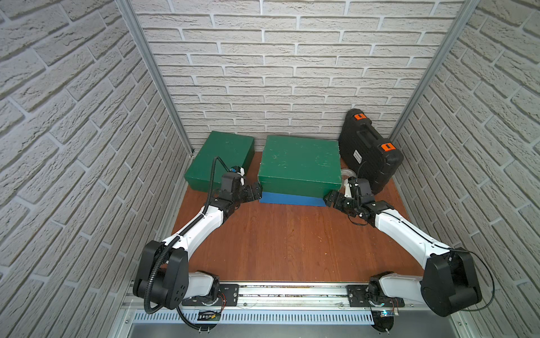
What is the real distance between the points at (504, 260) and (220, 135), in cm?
123.5
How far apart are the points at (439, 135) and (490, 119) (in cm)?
20.5
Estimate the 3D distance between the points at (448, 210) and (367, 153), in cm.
37.6
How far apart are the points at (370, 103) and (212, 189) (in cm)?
88.4
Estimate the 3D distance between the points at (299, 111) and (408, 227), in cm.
74.6
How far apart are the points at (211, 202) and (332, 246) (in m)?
0.557
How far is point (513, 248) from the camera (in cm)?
57.8
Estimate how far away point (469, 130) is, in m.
0.714
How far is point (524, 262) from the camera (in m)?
0.556
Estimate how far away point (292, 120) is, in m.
1.116
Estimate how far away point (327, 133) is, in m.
1.196
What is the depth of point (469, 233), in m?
0.713
